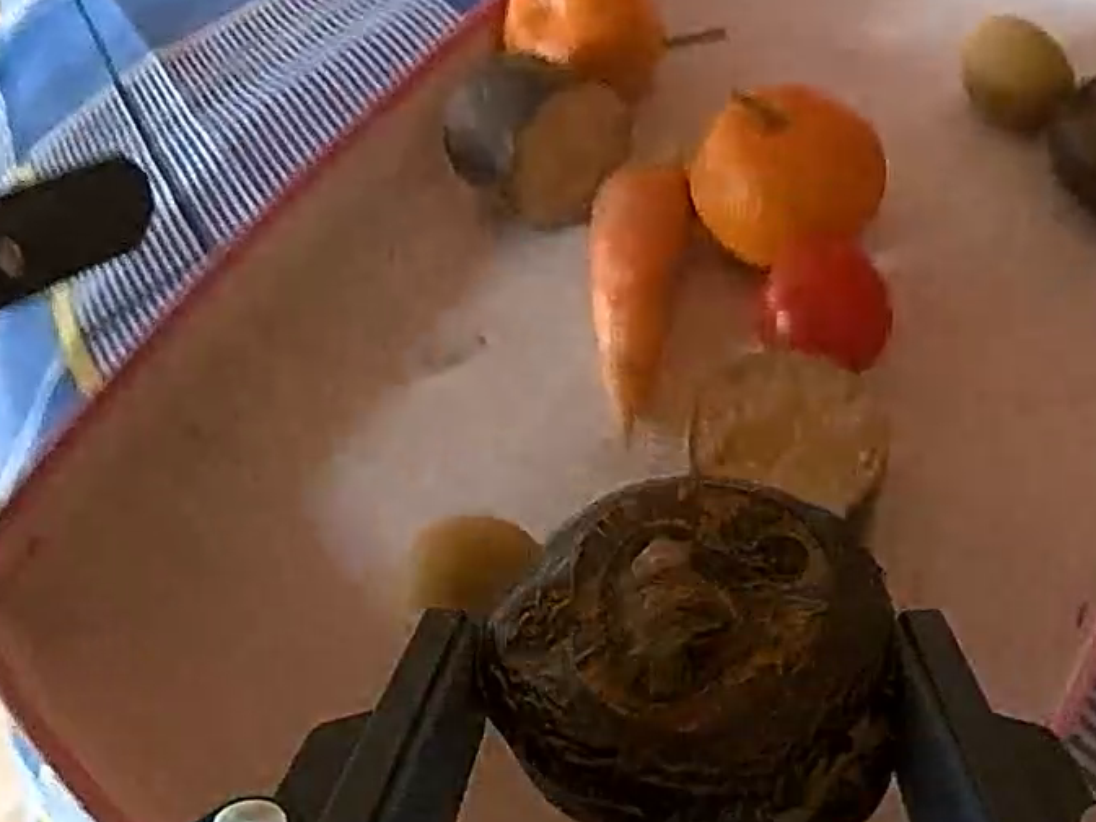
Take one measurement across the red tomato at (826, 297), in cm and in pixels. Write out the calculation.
Real size ≈ 2.4 cm
Edge pixels: (766, 280), (891, 316)
Apparent size = √((891 - 766)² + (316 - 280)²) = 130 px
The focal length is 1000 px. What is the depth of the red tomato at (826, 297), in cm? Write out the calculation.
Depth = focal length × real size / apparent size = 1000 × 2.4 / 130 = 18.5 cm
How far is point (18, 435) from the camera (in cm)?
23.6
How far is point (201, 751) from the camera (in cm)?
16.7
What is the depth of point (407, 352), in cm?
21.7
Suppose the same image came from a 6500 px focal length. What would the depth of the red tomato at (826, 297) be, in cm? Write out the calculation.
Depth = focal length × real size / apparent size = 6500 × 2.4 / 130 = 120.0 cm
